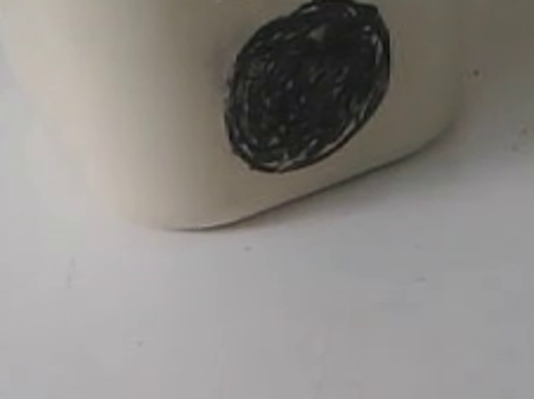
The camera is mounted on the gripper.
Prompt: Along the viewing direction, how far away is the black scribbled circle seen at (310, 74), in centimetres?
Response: 42.9

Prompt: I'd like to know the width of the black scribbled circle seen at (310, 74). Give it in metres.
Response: 0.068

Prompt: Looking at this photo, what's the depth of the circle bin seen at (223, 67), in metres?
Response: 0.413

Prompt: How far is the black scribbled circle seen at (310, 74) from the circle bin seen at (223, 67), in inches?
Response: 1.4

